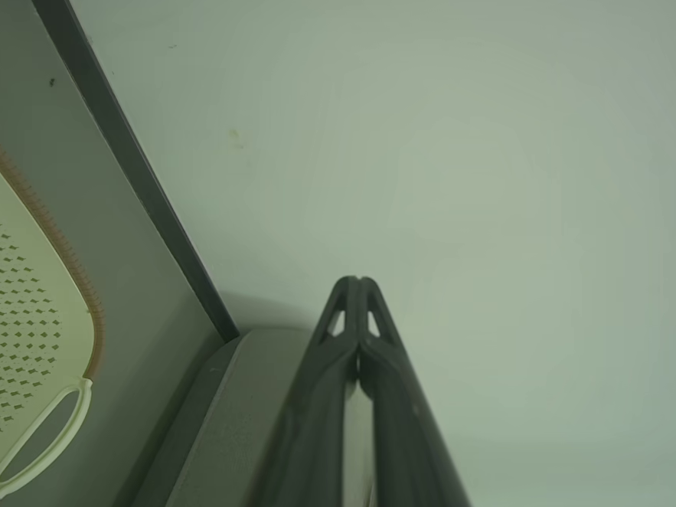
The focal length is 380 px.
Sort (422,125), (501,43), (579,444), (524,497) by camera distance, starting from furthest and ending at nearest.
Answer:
(524,497) → (579,444) → (422,125) → (501,43)

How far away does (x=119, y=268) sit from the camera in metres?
0.596

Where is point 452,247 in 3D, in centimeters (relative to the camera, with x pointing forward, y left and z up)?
(60.2, -18.5, 0.9)

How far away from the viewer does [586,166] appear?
494 mm

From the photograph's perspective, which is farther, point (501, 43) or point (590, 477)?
point (590, 477)

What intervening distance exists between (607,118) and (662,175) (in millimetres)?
122

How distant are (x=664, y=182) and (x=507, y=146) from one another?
0.224 meters

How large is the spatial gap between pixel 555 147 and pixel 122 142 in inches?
24.56

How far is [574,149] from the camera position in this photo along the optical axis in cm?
48.5

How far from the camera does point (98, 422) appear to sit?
53.5 cm

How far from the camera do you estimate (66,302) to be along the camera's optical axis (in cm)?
38.4

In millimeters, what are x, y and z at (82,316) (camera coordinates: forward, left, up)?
(390, 270, -67)

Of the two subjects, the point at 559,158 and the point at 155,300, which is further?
the point at 155,300

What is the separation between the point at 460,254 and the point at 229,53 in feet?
1.448

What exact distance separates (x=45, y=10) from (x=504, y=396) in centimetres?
102.4

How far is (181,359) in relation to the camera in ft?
2.361

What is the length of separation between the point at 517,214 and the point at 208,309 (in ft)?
1.996

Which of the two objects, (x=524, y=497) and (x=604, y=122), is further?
(x=524, y=497)

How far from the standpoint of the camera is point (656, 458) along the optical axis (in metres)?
0.820

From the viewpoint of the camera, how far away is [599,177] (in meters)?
0.499

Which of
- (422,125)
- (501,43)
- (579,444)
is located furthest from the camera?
(579,444)

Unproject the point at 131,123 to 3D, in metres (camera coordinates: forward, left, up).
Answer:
(0.565, 0.307, 0.192)

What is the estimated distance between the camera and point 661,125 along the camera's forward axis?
448 millimetres
